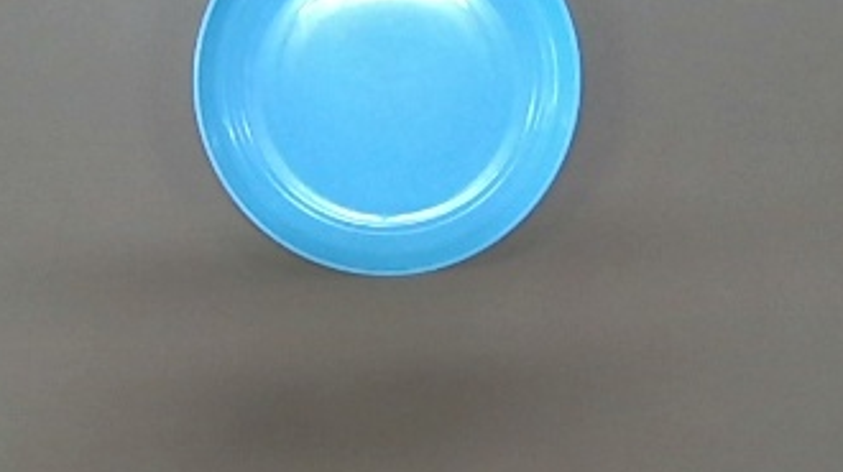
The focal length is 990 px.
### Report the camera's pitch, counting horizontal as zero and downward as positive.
around 78°

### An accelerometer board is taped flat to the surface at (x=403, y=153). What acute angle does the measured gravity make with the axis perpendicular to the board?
around 2°

